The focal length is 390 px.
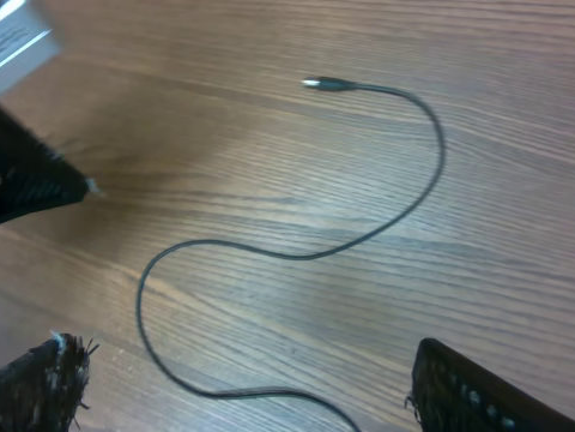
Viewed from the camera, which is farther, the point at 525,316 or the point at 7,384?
the point at 525,316

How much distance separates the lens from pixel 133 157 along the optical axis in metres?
0.415

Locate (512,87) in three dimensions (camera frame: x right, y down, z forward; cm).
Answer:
(20.4, -11.8, 37.1)

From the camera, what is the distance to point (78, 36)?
1.442ft

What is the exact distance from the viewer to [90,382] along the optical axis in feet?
1.302

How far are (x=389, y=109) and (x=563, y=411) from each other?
11.68 inches

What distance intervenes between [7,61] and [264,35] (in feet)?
0.993

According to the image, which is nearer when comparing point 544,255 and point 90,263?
point 544,255

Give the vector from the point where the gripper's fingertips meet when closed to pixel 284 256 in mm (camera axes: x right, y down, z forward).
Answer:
(5, 5, 288)

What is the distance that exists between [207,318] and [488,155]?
1.006 feet

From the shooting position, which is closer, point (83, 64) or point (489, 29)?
point (489, 29)

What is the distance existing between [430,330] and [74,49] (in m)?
0.491

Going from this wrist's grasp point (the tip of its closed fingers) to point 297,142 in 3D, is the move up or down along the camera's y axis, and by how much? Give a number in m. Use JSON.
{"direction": "up", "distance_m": 0.108}

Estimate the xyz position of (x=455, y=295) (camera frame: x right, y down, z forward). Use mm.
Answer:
(149, 71, 360)

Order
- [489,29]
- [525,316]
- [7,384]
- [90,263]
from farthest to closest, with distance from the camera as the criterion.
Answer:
[90,263]
[489,29]
[525,316]
[7,384]

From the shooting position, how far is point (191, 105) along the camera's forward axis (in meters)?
0.412

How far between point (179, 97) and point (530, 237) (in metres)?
0.365

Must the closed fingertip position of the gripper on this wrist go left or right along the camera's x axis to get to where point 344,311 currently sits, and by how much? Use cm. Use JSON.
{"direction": "right", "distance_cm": 6.1}

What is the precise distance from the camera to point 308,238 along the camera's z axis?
382mm

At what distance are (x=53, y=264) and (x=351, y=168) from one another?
13.47 inches

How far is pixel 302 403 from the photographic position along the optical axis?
368mm

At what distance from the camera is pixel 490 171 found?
1.202ft

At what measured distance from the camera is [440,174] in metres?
0.372

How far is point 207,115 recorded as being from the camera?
16.06 inches

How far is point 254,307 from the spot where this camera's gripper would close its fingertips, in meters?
0.294

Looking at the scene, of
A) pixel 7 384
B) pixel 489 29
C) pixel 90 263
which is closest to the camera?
pixel 7 384

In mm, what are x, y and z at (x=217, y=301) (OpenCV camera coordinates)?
(-71, 86, 388)
